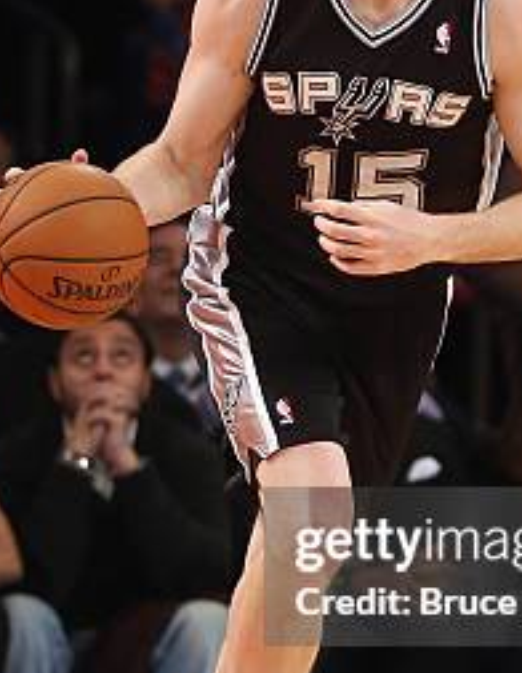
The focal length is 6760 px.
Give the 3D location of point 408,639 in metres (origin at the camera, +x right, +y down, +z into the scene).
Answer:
(0.39, 0.80, 17.86)

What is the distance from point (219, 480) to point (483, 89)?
5.95m

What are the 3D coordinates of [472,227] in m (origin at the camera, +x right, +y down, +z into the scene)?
(0.36, -0.18, 11.39)

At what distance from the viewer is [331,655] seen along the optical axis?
18130 mm

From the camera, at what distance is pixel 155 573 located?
57.5ft

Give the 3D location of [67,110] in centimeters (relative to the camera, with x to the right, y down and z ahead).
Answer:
(-63, -73, 2191)

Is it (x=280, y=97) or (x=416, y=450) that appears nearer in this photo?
(x=280, y=97)

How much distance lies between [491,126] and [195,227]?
592 millimetres

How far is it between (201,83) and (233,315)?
42cm

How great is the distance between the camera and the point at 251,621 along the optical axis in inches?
461

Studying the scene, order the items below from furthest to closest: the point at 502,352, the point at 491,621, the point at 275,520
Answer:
the point at 502,352 > the point at 491,621 > the point at 275,520

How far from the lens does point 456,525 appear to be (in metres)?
17.8

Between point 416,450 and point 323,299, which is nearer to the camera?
point 323,299

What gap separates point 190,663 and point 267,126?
516cm

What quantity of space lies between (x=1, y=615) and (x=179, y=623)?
0.47 meters

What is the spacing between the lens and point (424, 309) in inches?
482

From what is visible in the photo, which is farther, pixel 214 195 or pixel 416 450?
pixel 416 450

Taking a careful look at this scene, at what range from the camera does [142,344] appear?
58.6ft

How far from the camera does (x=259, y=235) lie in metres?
12.2

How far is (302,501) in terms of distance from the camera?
11.7 metres

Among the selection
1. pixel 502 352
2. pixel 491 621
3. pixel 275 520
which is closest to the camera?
pixel 275 520

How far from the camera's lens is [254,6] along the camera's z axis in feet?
39.7

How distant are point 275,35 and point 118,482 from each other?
5621 millimetres
